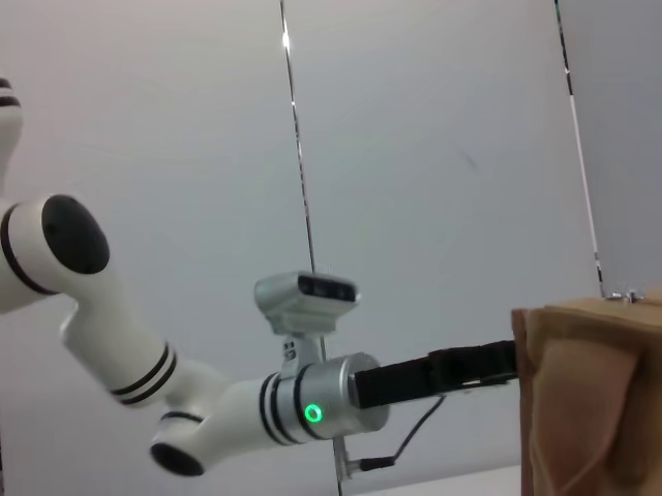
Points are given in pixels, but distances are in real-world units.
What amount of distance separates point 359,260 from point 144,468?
385 mm

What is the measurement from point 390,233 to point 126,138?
0.376 metres

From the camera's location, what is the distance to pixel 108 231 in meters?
0.824

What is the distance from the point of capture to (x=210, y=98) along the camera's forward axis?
85.3cm

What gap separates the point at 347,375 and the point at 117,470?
47.1 cm

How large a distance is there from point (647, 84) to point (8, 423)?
0.882 meters

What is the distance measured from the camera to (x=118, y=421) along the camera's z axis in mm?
798

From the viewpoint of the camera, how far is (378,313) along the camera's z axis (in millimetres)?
863

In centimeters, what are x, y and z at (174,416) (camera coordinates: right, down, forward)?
(-13.7, 14.0, 52.7)

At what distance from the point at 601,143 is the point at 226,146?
0.512 metres

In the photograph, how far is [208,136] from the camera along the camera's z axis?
0.850 metres

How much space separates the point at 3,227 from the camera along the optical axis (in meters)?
0.425

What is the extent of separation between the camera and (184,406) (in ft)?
1.716

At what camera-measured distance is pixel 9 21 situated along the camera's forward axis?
2.705 ft

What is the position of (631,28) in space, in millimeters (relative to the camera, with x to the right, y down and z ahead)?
(360, -272, 777)

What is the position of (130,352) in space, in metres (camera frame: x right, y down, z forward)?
(-0.160, 0.080, 0.488)

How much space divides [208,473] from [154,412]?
0.104 meters

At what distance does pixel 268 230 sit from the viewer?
0.852 m

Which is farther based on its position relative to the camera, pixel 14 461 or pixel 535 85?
pixel 535 85
